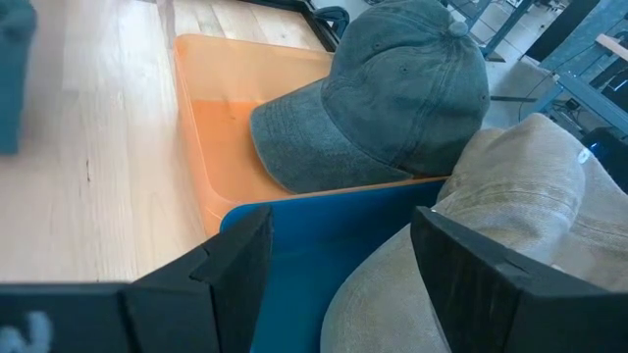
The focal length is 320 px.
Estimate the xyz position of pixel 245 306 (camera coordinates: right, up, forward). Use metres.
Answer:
(-0.016, -0.031, 0.075)

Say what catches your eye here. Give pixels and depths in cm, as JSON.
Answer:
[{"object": "blue tray", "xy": [314, 226], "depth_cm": 24.3}, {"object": "green cap", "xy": [393, 98], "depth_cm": 25.0}, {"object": "tan cap", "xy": [510, 196], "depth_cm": 17.1}, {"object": "orange tray", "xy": [221, 117], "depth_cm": 32.9}]

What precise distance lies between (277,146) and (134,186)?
0.396ft

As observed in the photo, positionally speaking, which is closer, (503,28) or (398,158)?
(398,158)

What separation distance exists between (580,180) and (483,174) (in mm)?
51

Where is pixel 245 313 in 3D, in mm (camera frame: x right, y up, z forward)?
(-16, -33, 76)

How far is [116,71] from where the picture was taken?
1.043ft

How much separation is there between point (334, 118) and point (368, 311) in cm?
15.5

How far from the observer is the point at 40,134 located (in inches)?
9.67

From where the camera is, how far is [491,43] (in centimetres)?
346.1

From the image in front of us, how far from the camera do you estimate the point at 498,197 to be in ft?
0.574

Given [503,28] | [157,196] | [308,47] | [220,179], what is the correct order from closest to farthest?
[157,196] < [220,179] < [308,47] < [503,28]

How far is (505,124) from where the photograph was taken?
264.8cm

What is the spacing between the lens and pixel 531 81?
3.605 metres

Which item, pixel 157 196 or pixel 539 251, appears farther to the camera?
pixel 157 196

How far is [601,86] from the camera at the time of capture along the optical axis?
2.323 metres

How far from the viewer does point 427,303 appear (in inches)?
6.99

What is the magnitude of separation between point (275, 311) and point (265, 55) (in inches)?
9.51
